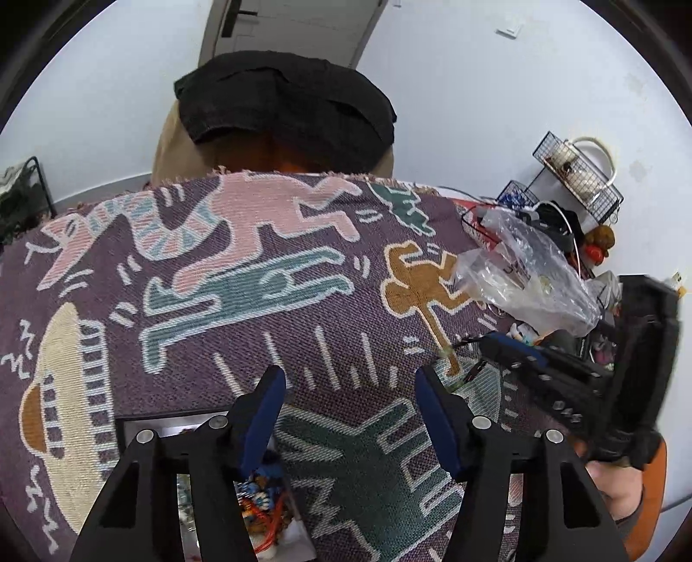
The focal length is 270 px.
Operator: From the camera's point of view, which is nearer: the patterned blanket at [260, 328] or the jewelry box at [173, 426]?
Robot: The jewelry box, by the look of it.
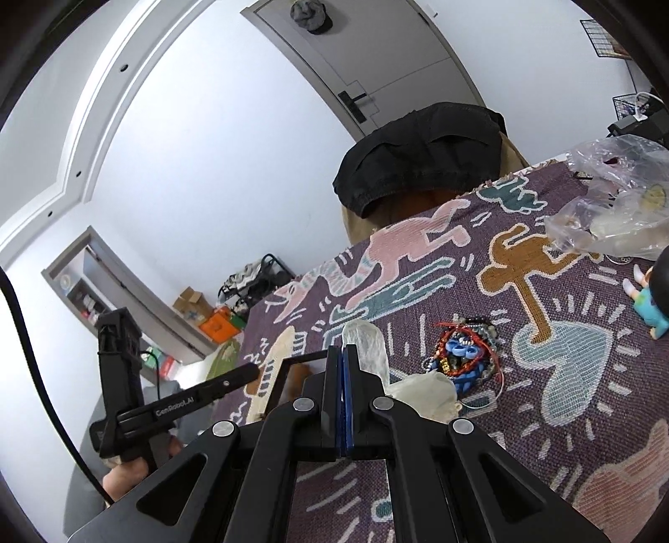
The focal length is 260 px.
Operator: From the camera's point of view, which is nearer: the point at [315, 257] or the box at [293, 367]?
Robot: The box at [293, 367], by the look of it.
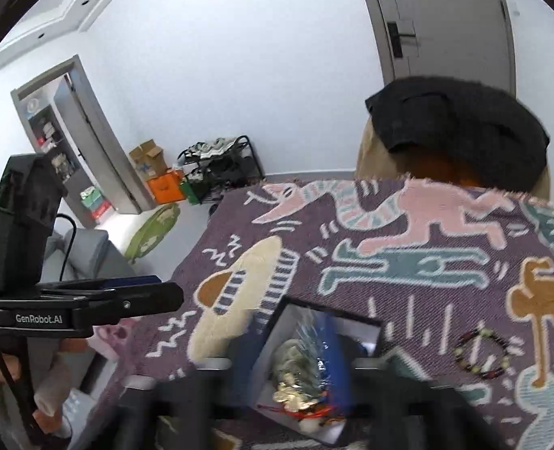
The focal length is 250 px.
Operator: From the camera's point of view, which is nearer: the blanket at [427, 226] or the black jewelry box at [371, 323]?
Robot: The black jewelry box, by the look of it.
